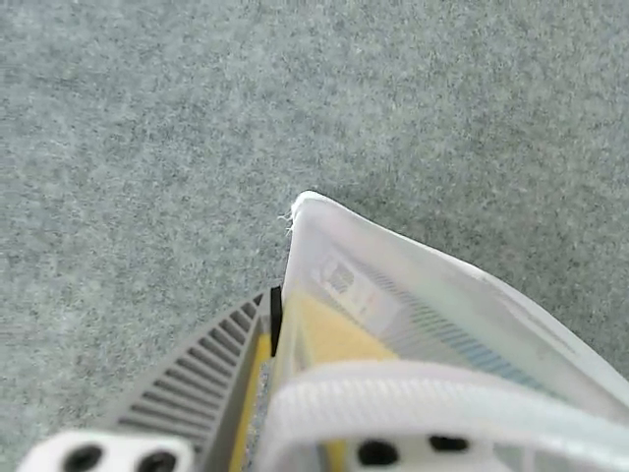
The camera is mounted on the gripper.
How far back from the lens is the point at (92, 351)? Round it.
Answer: It's about 9 inches away.
Checking: how far is the point at (607, 293) from the point at (132, 88)? Round it.
Answer: Roughly 11 inches in a straight line.
what depth is the point at (477, 223) at
Round it.
Answer: Its depth is about 9 inches.
From this vantage point, how far off is the point at (392, 60)? Round it.
Answer: Its depth is about 9 inches.
How far do you reckon the point at (392, 60) is from the point at (557, 156)? Round it.
Answer: My estimate is 4 inches.
The point at (477, 223) is how far from the point at (92, 351)? Round it.
Answer: My estimate is 8 inches.
